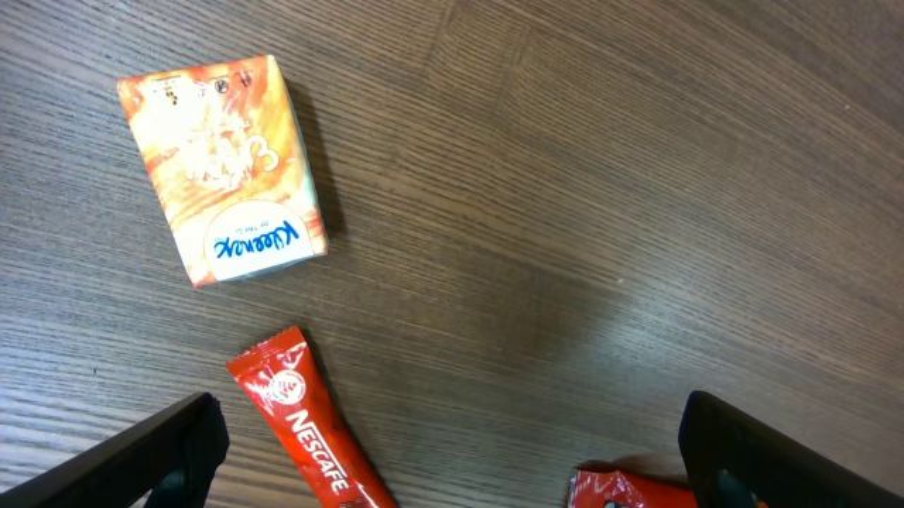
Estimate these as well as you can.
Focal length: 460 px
Prompt: The orange Kleenex pack width in cm?
Response: 5.2 centimeters

Prompt: Check the length of the orange Kleenex pack. Measure in cm.
Response: 7.2 centimeters

Prompt: What's the camera depth reading for the orange Kleenex pack in cm?
Response: 15.6 centimeters

